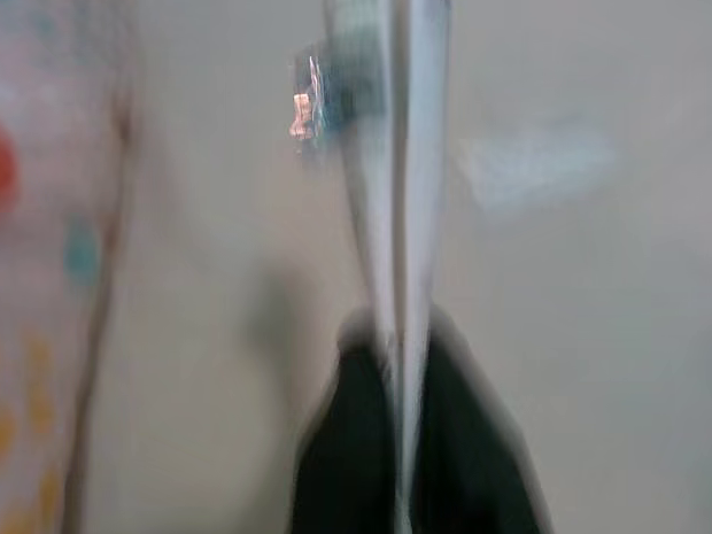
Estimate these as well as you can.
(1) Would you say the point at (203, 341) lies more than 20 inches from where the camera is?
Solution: no
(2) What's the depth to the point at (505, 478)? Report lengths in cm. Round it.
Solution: ~6 centimeters
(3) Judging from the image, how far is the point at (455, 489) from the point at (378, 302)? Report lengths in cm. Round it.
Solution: ~3 centimeters
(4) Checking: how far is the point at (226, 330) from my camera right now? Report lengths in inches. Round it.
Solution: ~9 inches
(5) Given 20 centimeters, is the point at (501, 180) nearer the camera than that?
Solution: no
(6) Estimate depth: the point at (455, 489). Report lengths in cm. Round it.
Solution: ~6 centimeters
